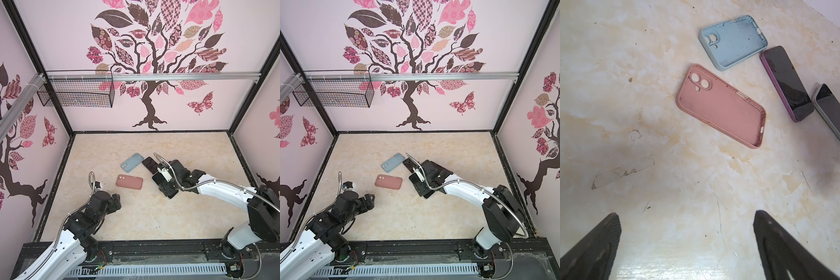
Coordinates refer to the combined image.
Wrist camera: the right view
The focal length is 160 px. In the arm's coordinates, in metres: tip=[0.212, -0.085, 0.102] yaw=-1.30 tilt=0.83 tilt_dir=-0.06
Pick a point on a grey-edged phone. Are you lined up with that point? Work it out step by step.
Grey-edged phone: pixel (834, 116)
Where the gripper would land if lowered vertically: (657, 206)
Offset right in the image ~ 0.377 m
Offset up in the image ~ 0.156 m
Image right, in the arm's axes = (cos(yaw), sin(yaw)) = (cos(-1.30), sin(-1.30)) = (0.267, -0.964)
Image up, in the arm's axes = (-sin(yaw), cos(yaw)) = (0.964, 0.267)
Move = offset right * image right + offset up * image up = 0.377 * (0.267, -0.964) + 0.156 * (0.964, 0.267) = (0.251, -0.322) m
New position = tip + move = (0.212, -0.085) + (0.251, -0.322) = (0.463, -0.407) m
Distance to move = sqrt(0.251**2 + (-0.322)**2) = 0.408 m
Lined up (within 0.02 m)? 0.408 >= 0.02, so no
